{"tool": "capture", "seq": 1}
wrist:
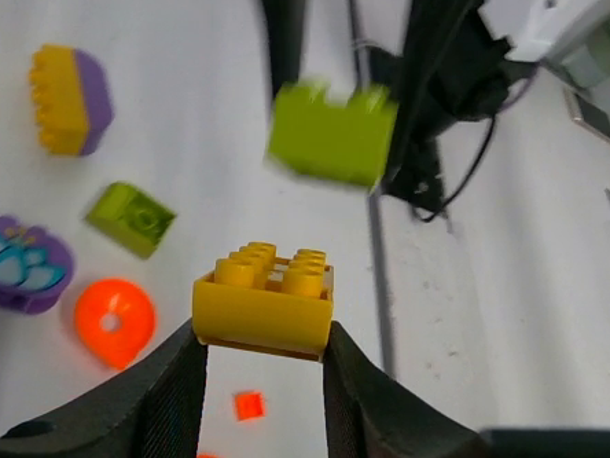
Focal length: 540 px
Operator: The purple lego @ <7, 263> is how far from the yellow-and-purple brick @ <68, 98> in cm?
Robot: 11.8
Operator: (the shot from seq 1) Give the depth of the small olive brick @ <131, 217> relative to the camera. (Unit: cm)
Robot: 33.6
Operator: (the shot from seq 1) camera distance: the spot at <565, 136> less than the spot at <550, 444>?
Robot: nope
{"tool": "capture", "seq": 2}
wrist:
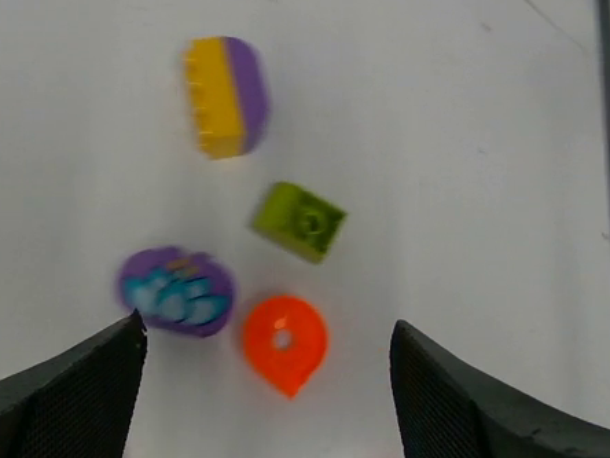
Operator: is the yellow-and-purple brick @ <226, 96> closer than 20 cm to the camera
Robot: nope
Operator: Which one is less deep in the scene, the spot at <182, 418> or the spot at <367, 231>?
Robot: spot at <182, 418>
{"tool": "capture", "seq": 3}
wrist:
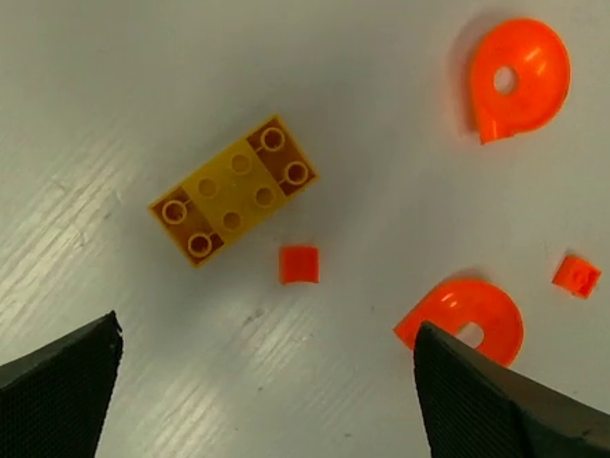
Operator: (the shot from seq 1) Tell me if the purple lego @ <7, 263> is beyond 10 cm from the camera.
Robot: yep
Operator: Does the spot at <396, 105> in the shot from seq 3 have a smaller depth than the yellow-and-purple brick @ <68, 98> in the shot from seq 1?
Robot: yep
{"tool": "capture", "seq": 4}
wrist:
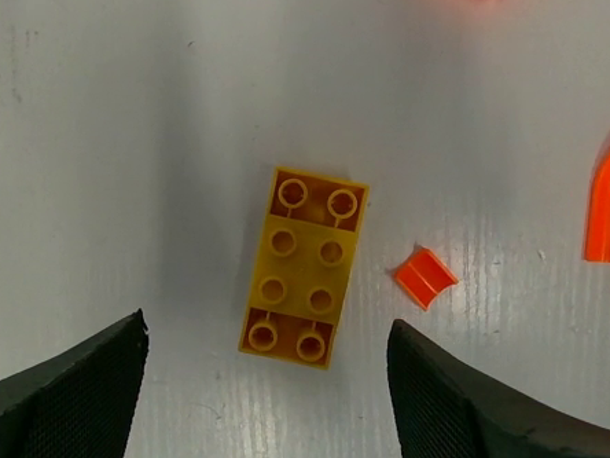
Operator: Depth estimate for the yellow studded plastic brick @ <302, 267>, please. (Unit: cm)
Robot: 17.7
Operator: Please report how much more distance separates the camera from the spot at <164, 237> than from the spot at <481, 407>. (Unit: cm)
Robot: 10.9
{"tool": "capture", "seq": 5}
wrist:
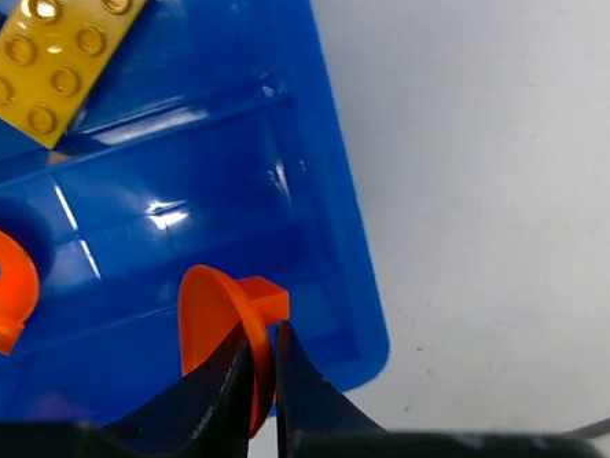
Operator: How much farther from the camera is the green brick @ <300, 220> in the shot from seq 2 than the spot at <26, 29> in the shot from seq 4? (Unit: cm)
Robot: 12.1
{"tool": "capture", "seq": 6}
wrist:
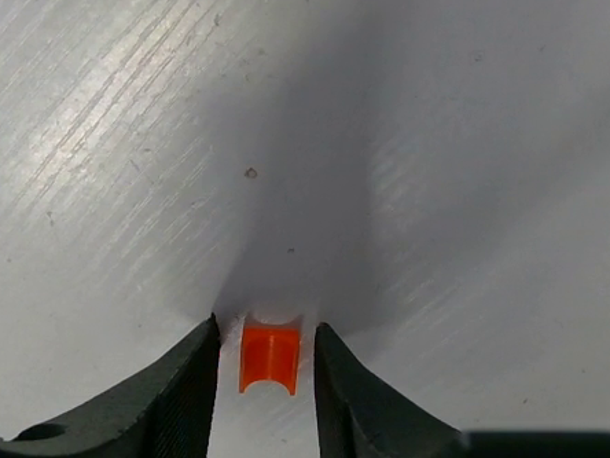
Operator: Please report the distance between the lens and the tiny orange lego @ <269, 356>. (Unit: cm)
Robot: 14.9
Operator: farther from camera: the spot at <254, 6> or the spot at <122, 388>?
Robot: spot at <254, 6>
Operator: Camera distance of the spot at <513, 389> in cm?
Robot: 16.1
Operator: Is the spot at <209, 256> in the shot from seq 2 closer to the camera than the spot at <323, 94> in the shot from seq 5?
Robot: nope
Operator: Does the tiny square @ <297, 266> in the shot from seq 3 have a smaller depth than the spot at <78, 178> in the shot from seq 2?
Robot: yep
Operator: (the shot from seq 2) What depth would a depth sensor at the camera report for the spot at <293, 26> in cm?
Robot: 37.4
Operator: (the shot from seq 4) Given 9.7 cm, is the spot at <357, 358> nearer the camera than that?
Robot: nope
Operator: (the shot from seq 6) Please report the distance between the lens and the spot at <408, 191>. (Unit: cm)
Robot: 13.5
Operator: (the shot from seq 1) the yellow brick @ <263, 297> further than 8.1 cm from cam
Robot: yep
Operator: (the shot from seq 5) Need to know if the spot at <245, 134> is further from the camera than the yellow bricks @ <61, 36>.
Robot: yep
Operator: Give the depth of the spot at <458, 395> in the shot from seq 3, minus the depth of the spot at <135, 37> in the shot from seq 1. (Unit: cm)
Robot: -31.9
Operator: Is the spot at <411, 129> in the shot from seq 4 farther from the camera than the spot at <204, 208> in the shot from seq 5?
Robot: nope
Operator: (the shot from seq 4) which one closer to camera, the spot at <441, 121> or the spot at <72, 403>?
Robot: spot at <72, 403>
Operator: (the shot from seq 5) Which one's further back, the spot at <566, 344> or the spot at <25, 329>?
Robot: spot at <566, 344>
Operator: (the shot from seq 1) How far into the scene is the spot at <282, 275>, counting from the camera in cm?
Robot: 13.6
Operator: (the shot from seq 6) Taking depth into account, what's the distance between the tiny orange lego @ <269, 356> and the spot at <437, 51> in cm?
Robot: 8.9
